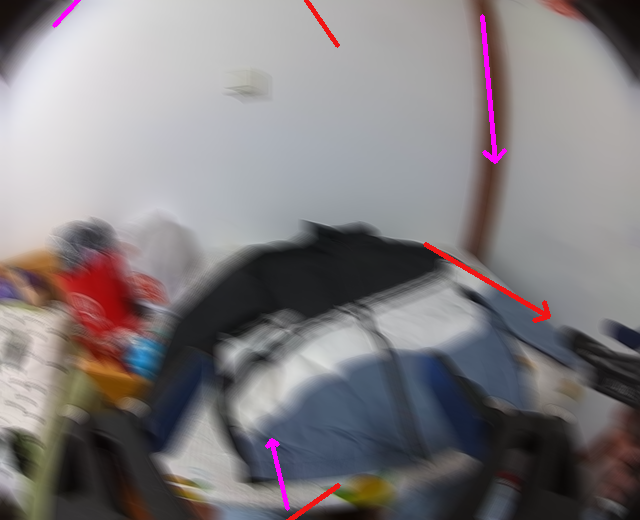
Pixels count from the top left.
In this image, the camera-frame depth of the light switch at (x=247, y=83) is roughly 0.55 metres.
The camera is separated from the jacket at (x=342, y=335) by 0.42 metres.
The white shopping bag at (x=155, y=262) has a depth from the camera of 0.62 metres.
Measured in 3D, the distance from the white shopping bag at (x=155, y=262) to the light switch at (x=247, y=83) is 0.58 metres.
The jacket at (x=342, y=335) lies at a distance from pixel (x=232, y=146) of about 0.59 metres.
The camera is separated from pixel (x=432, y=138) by 0.67 metres.
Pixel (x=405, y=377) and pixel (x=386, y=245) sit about 0.48 metres from each other.
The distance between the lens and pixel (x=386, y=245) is 0.76 metres.
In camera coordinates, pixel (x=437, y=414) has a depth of 0.28 metres.
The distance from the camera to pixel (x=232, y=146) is 0.64 metres.
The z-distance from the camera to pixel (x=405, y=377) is 0.34 metres.
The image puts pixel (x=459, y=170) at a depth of 0.73 metres.
